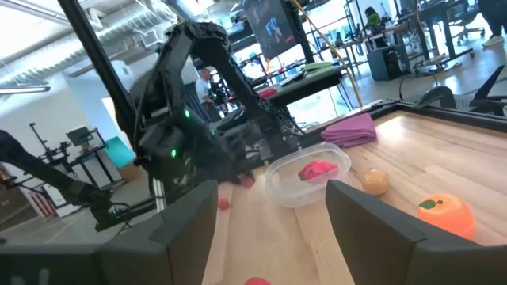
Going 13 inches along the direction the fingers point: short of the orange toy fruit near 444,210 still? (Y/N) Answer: N
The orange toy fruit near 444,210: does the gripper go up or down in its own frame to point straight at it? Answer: down
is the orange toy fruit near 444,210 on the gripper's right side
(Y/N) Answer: Y
